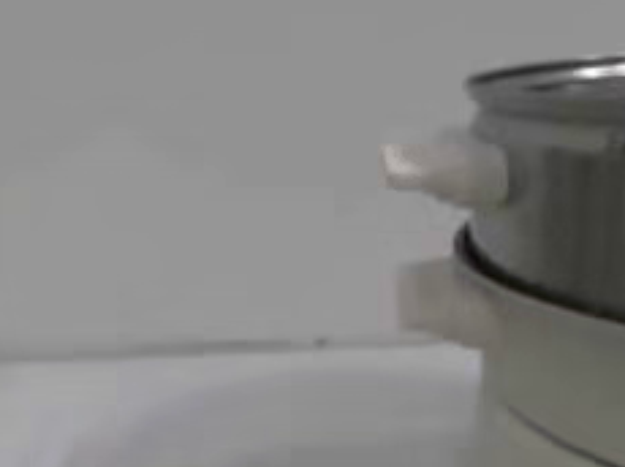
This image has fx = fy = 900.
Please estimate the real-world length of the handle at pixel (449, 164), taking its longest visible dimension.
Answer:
My estimate is 52 millimeters.
